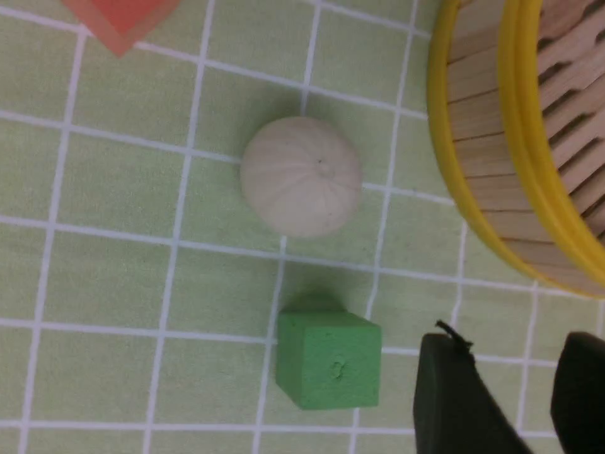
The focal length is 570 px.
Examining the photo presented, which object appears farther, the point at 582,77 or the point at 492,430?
the point at 582,77

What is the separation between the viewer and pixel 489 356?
30.3cm

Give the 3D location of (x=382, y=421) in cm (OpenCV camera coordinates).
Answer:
(3.9, 9.6, 28.0)

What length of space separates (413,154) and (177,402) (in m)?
0.162

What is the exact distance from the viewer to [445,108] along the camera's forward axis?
0.276 metres

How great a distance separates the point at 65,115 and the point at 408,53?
16.3 centimetres

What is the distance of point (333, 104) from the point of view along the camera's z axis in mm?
270

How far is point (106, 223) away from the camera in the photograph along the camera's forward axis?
0.767ft

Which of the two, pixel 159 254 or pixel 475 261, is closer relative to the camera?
pixel 159 254

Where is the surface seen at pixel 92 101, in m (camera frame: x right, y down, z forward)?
(-0.085, -0.051, 0.232)

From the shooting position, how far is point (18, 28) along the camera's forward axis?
0.728ft

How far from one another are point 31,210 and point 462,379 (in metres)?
0.190

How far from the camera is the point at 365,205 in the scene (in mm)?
276

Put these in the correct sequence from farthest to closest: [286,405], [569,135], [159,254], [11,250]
[569,135]
[286,405]
[159,254]
[11,250]

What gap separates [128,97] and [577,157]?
0.225m

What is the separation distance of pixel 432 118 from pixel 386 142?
27 mm

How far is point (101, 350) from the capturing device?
234mm

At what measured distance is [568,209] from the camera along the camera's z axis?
0.237 m

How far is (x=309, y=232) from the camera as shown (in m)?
0.245

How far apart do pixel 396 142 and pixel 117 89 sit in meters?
0.132

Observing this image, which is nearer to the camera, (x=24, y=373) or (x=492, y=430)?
(x=492, y=430)

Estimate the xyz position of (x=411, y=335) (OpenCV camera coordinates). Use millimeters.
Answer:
(55, 54, 286)

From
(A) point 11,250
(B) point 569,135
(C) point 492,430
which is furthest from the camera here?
(B) point 569,135
